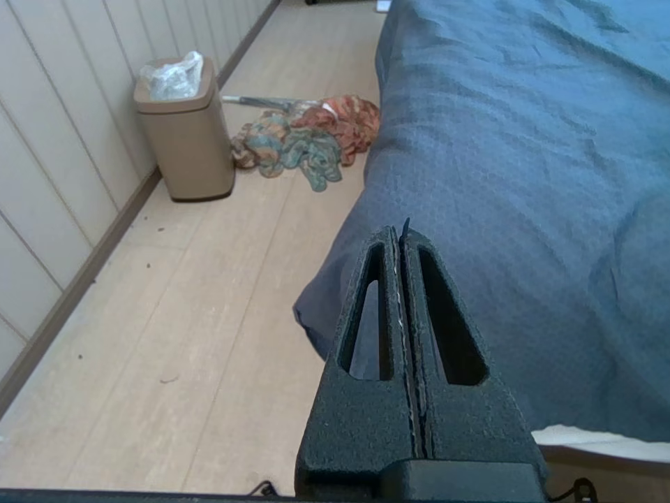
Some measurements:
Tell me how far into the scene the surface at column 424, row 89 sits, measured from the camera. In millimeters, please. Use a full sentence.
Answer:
The camera depth at the surface at column 424, row 89 is 493 mm.
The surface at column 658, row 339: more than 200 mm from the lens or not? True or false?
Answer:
true
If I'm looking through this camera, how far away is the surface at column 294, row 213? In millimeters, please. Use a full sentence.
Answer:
The surface at column 294, row 213 sits 1261 mm from the camera.
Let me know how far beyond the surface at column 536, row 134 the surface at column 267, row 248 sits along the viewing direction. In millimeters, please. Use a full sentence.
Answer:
Compared with the surface at column 536, row 134, the surface at column 267, row 248 is farther from the lens by 771 mm.
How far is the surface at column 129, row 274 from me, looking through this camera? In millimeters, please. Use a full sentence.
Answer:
Measured from the camera, the surface at column 129, row 274 is 1172 mm away.
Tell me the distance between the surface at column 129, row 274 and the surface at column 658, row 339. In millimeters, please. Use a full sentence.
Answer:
The direct distance between the surface at column 129, row 274 and the surface at column 658, row 339 works out to 1133 mm.
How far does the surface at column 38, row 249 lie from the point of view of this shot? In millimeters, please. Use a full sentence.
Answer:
The estimated depth of the surface at column 38, row 249 from the camera is 1021 mm.
